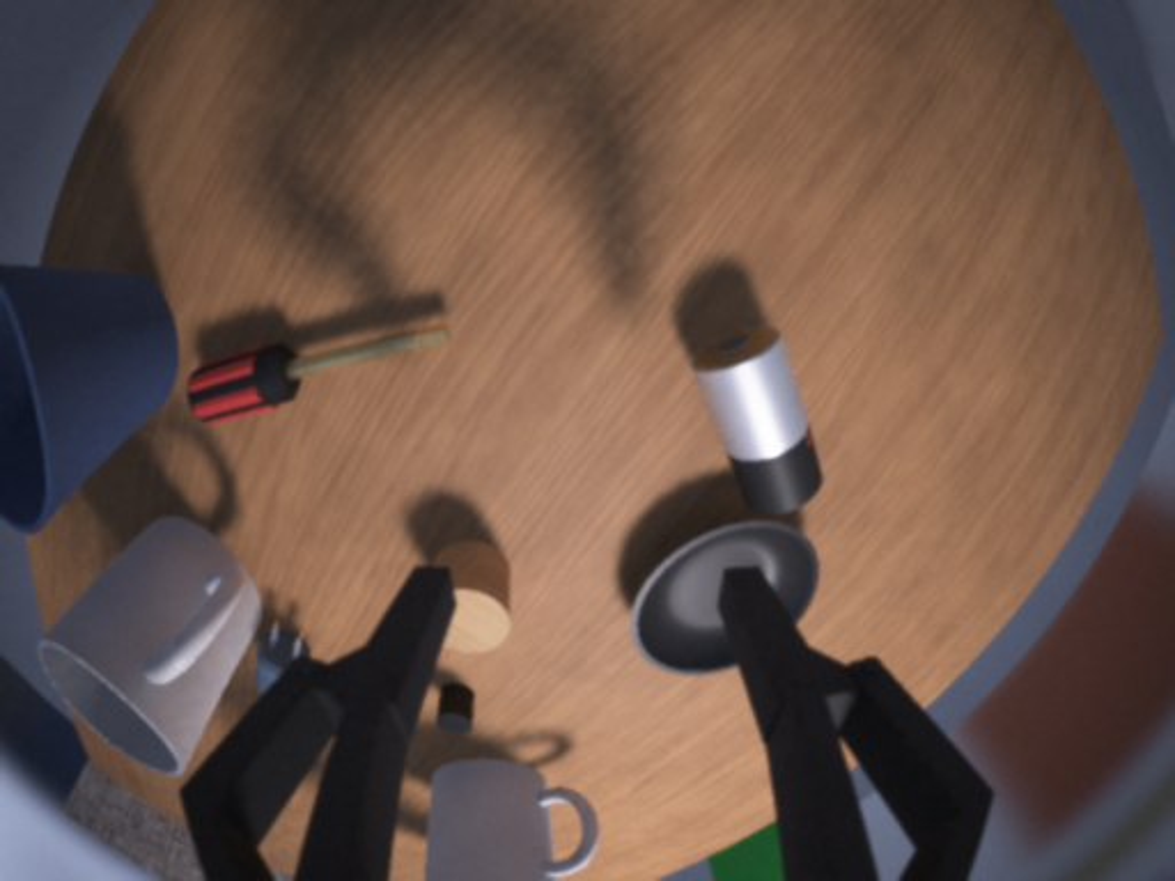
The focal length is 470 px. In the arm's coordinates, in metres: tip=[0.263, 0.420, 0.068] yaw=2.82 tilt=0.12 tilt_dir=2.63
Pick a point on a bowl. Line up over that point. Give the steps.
Bowl: pixel (691, 588)
Where the gripper would land: (564, 468)
Offset right in the image ≈ 0.055 m
Offset up in the image ≈ -0.062 m
Image right, in the arm's axes = (cos(yaw), sin(yaw)) = (cos(2.82), sin(2.82)) = (-0.949, 0.316)
Image up, in the arm's axes = (-sin(yaw), cos(yaw)) = (-0.316, -0.949)
Move = offset right × image right + offset up × image up = 0.055 × (-0.949, 0.316) + (-0.062) × (-0.316, -0.949) = (-0.033, 0.076) m
Target = tip + move = (0.263, 0.420) + (-0.033, 0.076) = (0.230, 0.496) m
Distance to move = √((-0.033)² + 0.076²) = 0.083 m
Lined up to begin with (within 0.02 m)? 0.083 ≥ 0.02, so no
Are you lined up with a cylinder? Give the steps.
Cylinder: pixel (478, 595)
Where the gripper would land: (564, 468)
Offset right in the image ≈ -0.034 m
Offset up in the image ≈ -0.033 m
Image right, in the arm's axes = (cos(yaw), sin(yaw)) = (cos(2.82), sin(2.82)) = (-0.949, 0.316)
Image up, in the arm's axes = (-sin(yaw), cos(yaw)) = (-0.316, -0.949)
Move = offset right × image right + offset up × image up = -0.034 × (-0.949, 0.316) + (-0.033) × (-0.316, -0.949) = (0.043, 0.021) m
Target = tip + move = (0.263, 0.420) + (0.043, 0.021) = (0.306, 0.441) m
Distance to move = √(0.043² + 0.021²) = 0.048 m
Lined up (within 0.02 m)? 0.048 ≥ 0.02, so no
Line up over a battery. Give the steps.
Battery: pixel (760, 418)
Where the gripper would land: (564, 468)
Offset right in the image ≈ 0.061 m
Offset up in the image ≈ 0.030 m
Image right, in the arm's axes = (cos(yaw), sin(yaw)) = (cos(2.82), sin(2.82)) = (-0.949, 0.316)
Image up, in the arm's axes = (-sin(yaw), cos(yaw)) = (-0.316, -0.949)
Move = offset right × image right + offset up × image up = 0.061 × (-0.949, 0.316) + 0.030 × (-0.316, -0.949) = (-0.067, -0.009) m
Target = tip + move = (0.263, 0.420) + (-0.067, -0.009) = (0.196, 0.411) m
Distance to move = √((-0.067)² + (-0.009)²) = 0.068 m
Lined up to begin with (within 0.02 m)? 0.068 ≥ 0.02, so no
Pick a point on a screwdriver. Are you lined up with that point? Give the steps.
Screwdriver: pixel (281, 372)
Where the gripper would land: (564, 468)
Offset right in the image ≈ -0.095 m
Offset up in the image ≈ 0.048 m
Image right, in the arm's axes = (cos(yaw), sin(yaw)) = (cos(2.82), sin(2.82)) = (-0.949, 0.316)
Image up, in the arm's axes = (-sin(yaw), cos(yaw)) = (-0.316, -0.949)
Move = offset right × image right + offset up × image up = -0.095 × (-0.949, 0.316) + 0.048 × (-0.316, -0.949) = (0.075, -0.076) m
Target = tip + move = (0.263, 0.420) + (0.075, -0.076) = (0.338, 0.344) m
Distance to move = √(0.075² + (-0.076)²) = 0.107 m
Lined up (within 0.02 m)? 0.107 ≥ 0.02, so no
